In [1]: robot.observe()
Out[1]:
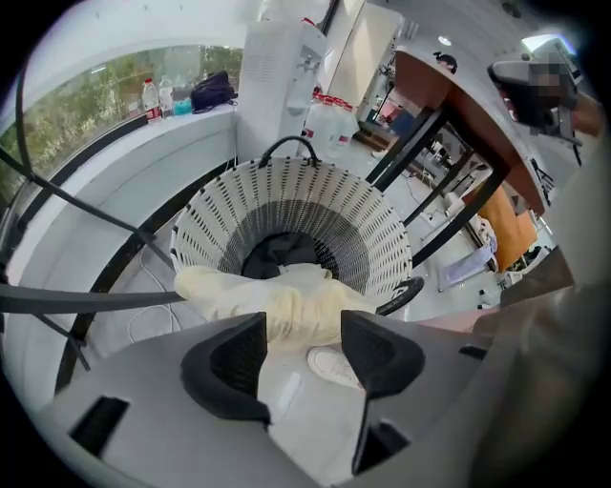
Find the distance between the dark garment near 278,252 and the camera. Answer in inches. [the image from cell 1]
20.4 in
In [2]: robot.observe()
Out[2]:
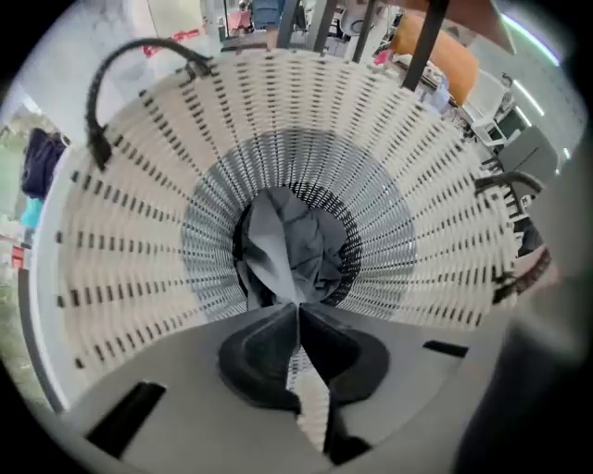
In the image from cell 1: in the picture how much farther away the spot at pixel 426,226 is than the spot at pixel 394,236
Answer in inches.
32.7 in
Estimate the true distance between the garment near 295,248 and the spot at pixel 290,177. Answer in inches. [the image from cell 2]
7.1 in
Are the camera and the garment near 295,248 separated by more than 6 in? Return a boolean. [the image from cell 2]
True
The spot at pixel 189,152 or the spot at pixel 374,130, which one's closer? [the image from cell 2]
The spot at pixel 189,152
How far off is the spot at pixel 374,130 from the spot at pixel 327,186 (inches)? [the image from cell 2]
7.2 in
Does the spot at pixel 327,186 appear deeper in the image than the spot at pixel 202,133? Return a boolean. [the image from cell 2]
True
